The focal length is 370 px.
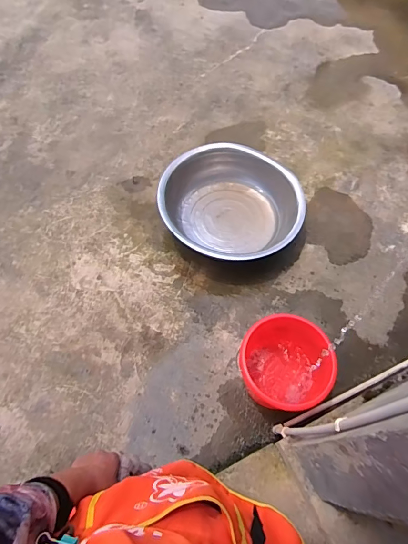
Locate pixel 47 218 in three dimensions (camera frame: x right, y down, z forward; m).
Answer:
(-0.724, -0.246, 1.699)

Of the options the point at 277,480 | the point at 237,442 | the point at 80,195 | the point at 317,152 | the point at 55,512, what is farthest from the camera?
the point at 317,152

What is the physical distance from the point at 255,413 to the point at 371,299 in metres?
0.705

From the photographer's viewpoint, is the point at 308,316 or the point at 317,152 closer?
the point at 308,316

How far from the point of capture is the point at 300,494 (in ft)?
3.716

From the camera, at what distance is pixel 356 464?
708 mm

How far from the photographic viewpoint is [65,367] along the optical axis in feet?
4.527

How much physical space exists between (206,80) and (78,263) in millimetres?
1384

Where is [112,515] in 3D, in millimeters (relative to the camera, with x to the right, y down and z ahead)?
(-109, 292, 440)

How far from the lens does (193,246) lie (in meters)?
1.557

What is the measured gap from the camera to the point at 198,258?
1.642 m

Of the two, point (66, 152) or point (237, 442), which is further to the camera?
point (66, 152)

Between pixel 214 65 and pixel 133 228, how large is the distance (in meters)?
1.335

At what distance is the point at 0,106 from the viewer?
201.7 centimetres

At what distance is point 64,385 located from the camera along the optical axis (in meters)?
1.352

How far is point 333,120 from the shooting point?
2.050 meters

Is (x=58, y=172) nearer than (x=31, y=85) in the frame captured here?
Yes

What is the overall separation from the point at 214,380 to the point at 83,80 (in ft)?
6.255

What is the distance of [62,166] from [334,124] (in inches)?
58.14

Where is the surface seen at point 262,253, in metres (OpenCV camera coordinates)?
(0.250, -0.080, 1.561)

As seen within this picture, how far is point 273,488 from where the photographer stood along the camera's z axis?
1.150m

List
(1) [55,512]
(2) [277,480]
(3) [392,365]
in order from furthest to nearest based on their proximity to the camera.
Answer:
1. (3) [392,365]
2. (2) [277,480]
3. (1) [55,512]

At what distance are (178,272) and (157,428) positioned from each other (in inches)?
25.08
